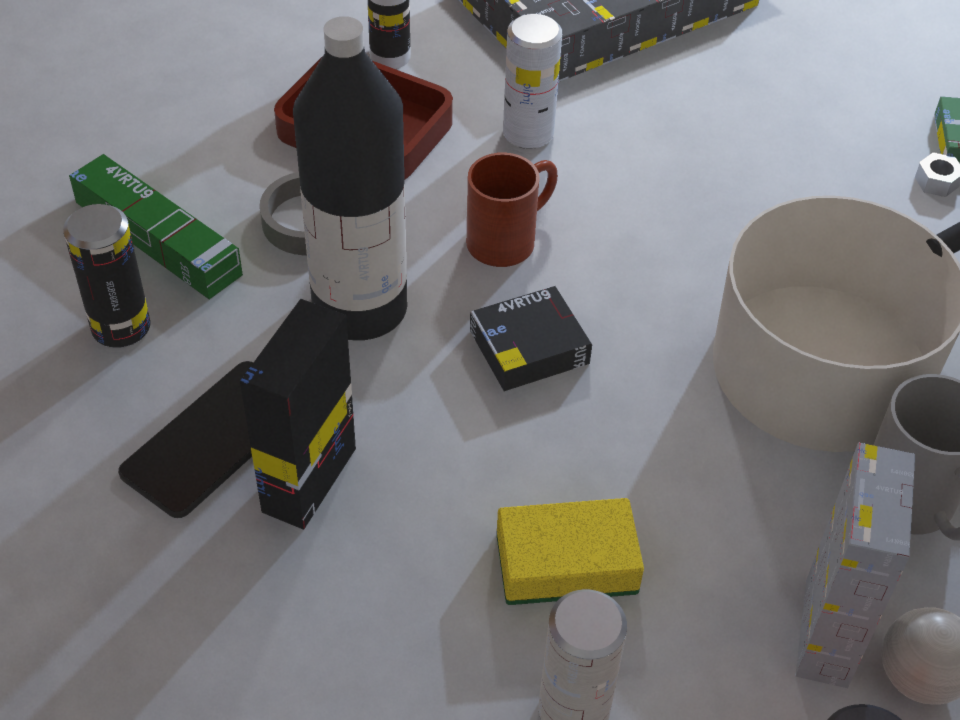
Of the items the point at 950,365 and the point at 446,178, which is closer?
the point at 950,365

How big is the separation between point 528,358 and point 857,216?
0.321 metres

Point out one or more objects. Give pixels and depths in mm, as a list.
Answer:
- phone (193,449): 1200 mm
- bottle (353,185): 1148 mm

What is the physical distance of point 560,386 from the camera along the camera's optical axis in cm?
126.4

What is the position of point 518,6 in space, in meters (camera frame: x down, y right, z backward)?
(-0.377, 0.041, -1.523)

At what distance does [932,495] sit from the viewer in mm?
1129

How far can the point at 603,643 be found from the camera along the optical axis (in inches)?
37.38

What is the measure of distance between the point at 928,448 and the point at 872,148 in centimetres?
48.6

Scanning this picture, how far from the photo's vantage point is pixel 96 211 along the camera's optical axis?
1.201 m

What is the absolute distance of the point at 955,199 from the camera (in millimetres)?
1432

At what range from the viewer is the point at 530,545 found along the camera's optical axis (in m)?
1.112

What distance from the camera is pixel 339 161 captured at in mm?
1128

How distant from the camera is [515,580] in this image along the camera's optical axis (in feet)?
3.585

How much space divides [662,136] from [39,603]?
0.775 m

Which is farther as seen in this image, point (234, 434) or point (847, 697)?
point (234, 434)

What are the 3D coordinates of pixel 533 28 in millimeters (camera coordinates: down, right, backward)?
(-320, 52, -1378)

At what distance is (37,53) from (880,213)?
2.966 ft

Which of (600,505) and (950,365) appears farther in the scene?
(950,365)
